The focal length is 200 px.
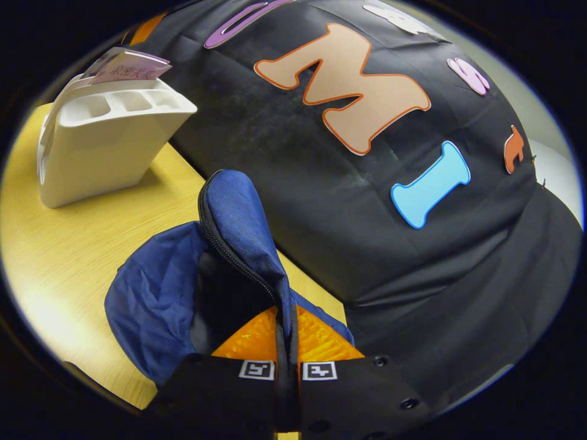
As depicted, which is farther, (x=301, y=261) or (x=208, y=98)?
(x=301, y=261)

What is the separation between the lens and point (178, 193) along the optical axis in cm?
38.9

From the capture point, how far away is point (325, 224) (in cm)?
53.6

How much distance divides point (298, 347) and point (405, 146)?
0.529 metres

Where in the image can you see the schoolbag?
[169,299]

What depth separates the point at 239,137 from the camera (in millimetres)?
460

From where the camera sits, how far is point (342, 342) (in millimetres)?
83

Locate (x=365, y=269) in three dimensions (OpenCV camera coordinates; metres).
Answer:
(0.232, 0.179, 0.582)

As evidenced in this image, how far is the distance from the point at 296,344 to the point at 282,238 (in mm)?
492

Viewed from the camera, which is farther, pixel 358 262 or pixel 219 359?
pixel 358 262

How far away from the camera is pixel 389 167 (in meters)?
0.446

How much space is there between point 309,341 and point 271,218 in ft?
1.559

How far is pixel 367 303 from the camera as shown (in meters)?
0.642

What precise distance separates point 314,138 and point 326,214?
0.748 feet

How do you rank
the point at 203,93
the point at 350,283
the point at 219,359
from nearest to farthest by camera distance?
the point at 219,359, the point at 203,93, the point at 350,283

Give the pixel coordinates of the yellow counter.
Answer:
(77,244)

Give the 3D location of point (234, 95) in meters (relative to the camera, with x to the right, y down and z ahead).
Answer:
(-0.155, -0.379, 0.402)

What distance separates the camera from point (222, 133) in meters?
0.459

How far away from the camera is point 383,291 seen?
23.97 inches
